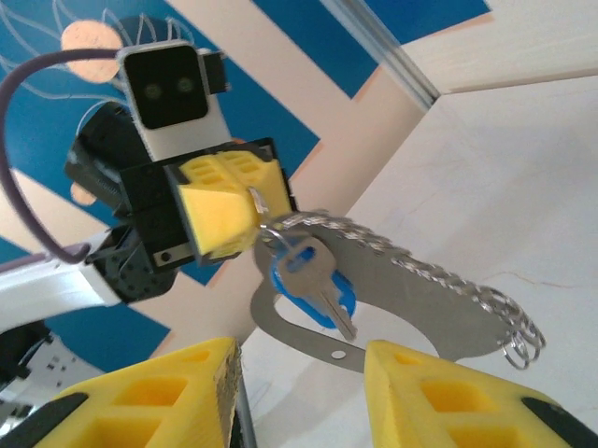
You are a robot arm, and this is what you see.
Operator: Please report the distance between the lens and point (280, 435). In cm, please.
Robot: Roughly 53.4 centimeters.
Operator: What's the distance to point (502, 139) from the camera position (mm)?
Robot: 544 millimeters.
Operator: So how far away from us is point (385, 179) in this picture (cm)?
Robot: Point (385, 179) sits about 74.7 centimeters away.
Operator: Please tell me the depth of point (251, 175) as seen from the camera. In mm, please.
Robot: The depth is 175 millimeters.
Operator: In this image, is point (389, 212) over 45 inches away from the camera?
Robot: No
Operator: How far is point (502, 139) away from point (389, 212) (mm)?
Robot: It comes to 213 millimeters.
